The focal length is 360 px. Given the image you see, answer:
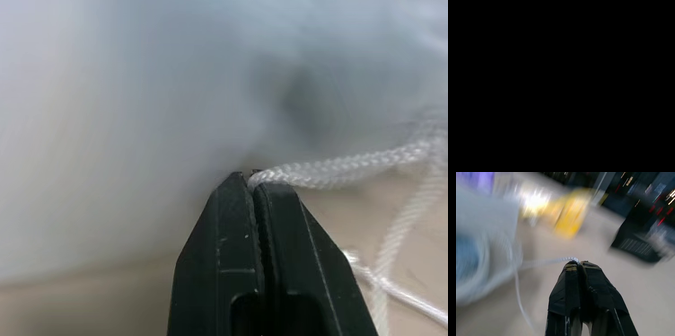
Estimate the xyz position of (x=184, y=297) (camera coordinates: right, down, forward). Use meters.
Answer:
(-0.007, 0.021, 0.059)

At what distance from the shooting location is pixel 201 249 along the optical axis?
2.58 inches

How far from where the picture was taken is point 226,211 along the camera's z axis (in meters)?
0.073

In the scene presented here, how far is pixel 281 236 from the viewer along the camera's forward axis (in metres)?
0.067

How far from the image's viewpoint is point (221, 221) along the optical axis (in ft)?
0.231

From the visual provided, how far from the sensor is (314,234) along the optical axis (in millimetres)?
69

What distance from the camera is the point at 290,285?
0.059m

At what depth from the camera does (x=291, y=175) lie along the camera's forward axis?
9.2 centimetres

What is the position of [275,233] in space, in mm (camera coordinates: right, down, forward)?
(10, 12, 68)

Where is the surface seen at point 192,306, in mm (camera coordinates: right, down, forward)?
(-5, 22, 57)

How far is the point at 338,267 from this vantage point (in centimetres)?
6.4

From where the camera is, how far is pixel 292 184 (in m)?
0.091
